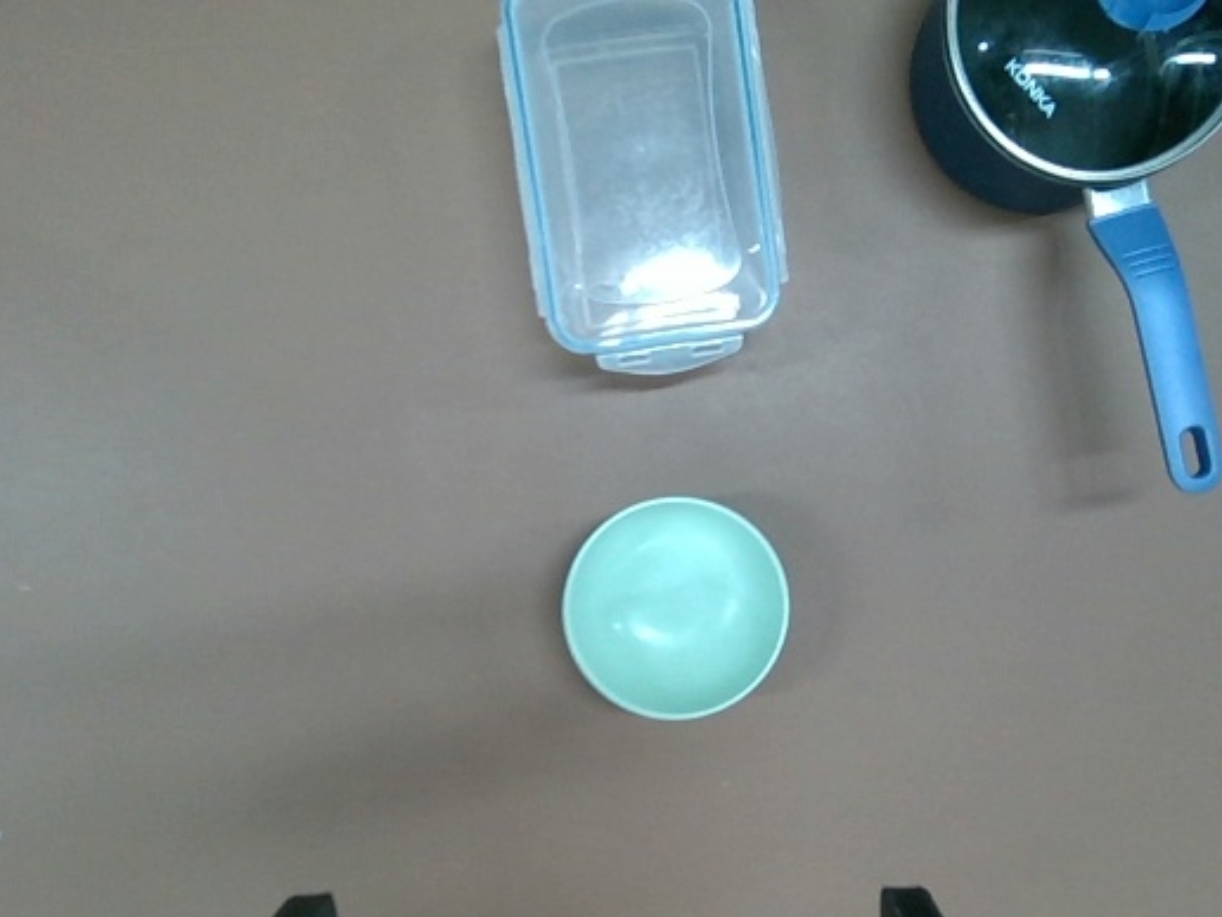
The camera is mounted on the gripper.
the green bowl at column 678, row 603 width estimate: 14.0 cm.
